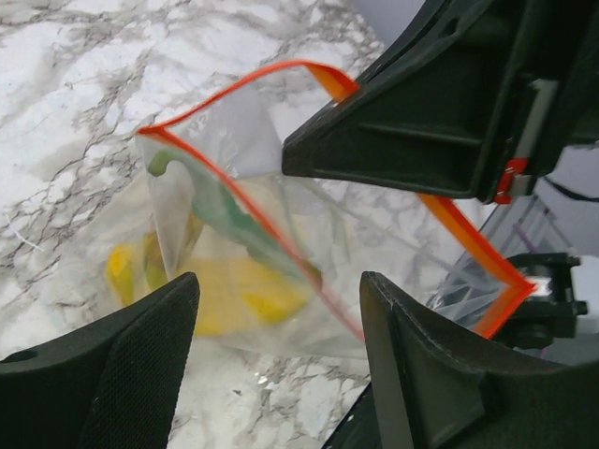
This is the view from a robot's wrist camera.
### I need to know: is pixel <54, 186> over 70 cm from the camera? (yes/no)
No.

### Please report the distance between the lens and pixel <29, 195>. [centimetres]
Pixel <29, 195> sits about 33.6 cm away.

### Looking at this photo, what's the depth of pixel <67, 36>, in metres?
0.405 m.

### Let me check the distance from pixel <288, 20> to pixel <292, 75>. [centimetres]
Close to 9.8 cm.

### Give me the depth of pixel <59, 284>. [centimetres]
32.2 cm from the camera.

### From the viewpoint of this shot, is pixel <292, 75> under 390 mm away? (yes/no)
No.

